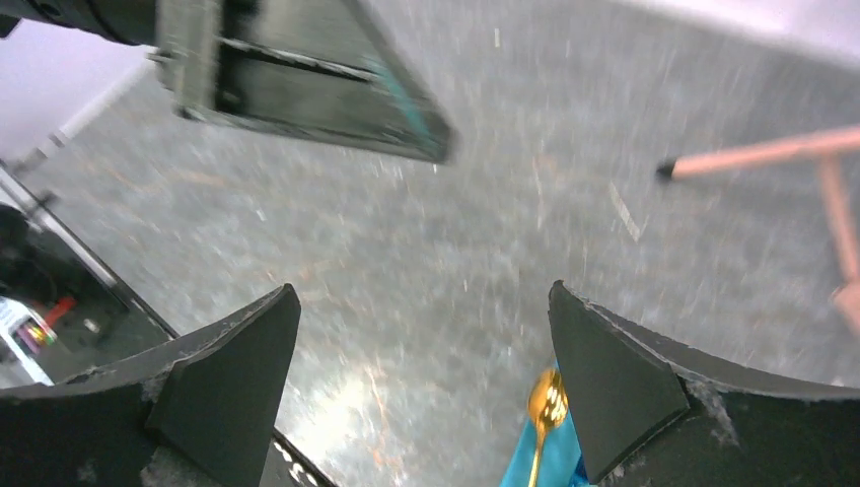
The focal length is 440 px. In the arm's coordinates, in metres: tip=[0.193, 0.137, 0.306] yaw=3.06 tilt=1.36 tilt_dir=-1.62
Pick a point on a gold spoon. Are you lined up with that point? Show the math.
Gold spoon: at (548, 400)
Spot straight below the gripper: (472, 404)
Gap right in the image ≈ 0.067 m
Gap up in the image ≈ 0.000 m
Image right, in the arm's axes = (cos(yaw), sin(yaw)) = (cos(3.06), sin(3.06)) = (-0.997, 0.082)
Image up, in the arm's axes = (-sin(yaw), cos(yaw)) = (-0.082, -0.997)
Move = gap right * image right + gap up * image up = 0.067 * (-0.997, 0.082) + 0.000 * (-0.082, -0.997) = (-0.067, 0.005) m
New position = tip + move = (0.193, 0.137) + (-0.067, 0.005) = (0.126, 0.142) m
Distance to move = sqrt((-0.067)^2 + 0.005^2) = 0.067 m
Lined up (within 0.02 m)? 0.067 >= 0.02, so no
